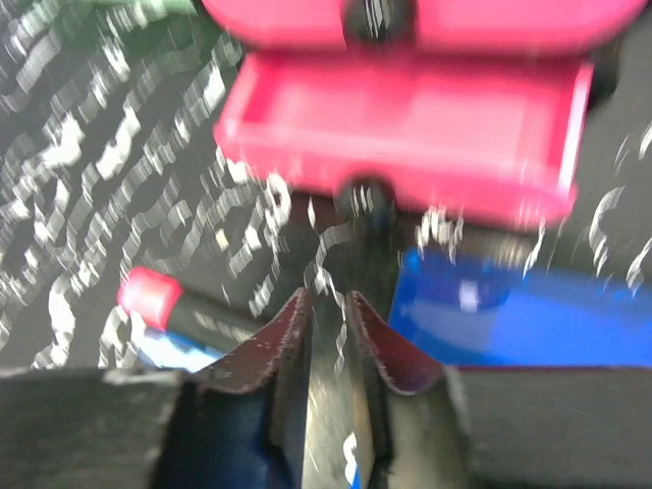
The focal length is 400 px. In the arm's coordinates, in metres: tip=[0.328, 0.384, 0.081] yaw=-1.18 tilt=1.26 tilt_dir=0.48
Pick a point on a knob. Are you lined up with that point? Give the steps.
Knob: pixel (365, 194)
Going straight down, the gripper lands at: (361, 331)
Error right in the image ~ 0.011 m
Error up in the image ~ 0.061 m
Image right, in the arm's axes = (cos(yaw), sin(yaw)) = (cos(-1.18), sin(-1.18)) = (0.381, -0.925)
Image up, in the arm's axes = (-sin(yaw), cos(yaw)) = (0.925, 0.381)
Move = error right * image right + error up * image up = 0.011 * (0.381, -0.925) + 0.061 * (0.925, 0.381) = (0.061, 0.013) m
New position = tip + move = (0.328, 0.384) + (0.061, 0.013) = (0.389, 0.397) m
Length of the move = sqrt(0.061**2 + 0.013**2) = 0.062 m
Lined up (within 0.02 m)? 0.062 >= 0.02, so no
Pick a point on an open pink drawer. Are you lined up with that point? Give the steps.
Open pink drawer: pixel (408, 132)
Going straight down, the gripper lands at: (361, 331)
Error right in the image ~ 0.034 m
Error up in the image ~ 0.107 m
Image right, in the arm's axes = (cos(yaw), sin(yaw)) = (cos(-1.18), sin(-1.18)) = (0.381, -0.925)
Image up, in the arm's axes = (-sin(yaw), cos(yaw)) = (0.925, 0.381)
Move = error right * image right + error up * image up = 0.034 * (0.381, -0.925) + 0.107 * (0.925, 0.381) = (0.112, 0.009) m
New position = tip + move = (0.328, 0.384) + (0.112, 0.009) = (0.440, 0.393) m
Length of the move = sqrt(0.112**2 + 0.009**2) = 0.112 m
Lined up (within 0.02 m)? 0.112 >= 0.02, so no
